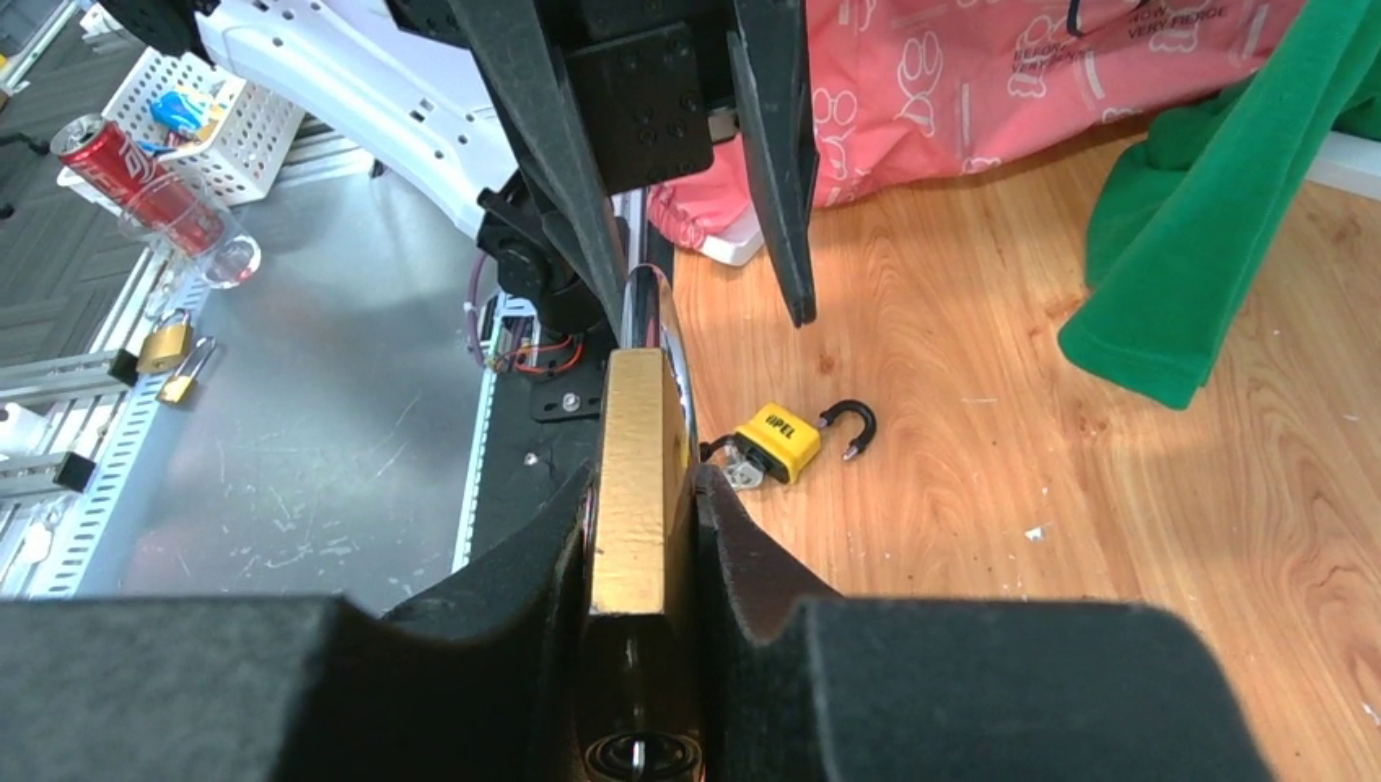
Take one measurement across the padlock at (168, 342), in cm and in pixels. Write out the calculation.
Real size ≈ 6.5 cm
Edge pixels: (145, 372), (190, 316)
Size in pixels = sqrt((190 - 145)^2 + (372 - 316)^2) = 72 px
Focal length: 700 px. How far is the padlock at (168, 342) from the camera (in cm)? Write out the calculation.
Distance from the camera = focal length * real size / size in pixels = 700 * 6.5 / 72 = 63.2 cm
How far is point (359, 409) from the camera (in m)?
0.58
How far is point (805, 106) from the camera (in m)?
0.18
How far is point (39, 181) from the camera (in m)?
2.72
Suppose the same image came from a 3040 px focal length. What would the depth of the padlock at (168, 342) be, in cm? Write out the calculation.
Distance from the camera = focal length * real size / size in pixels = 3040 * 6.5 / 72 = 274.4 cm
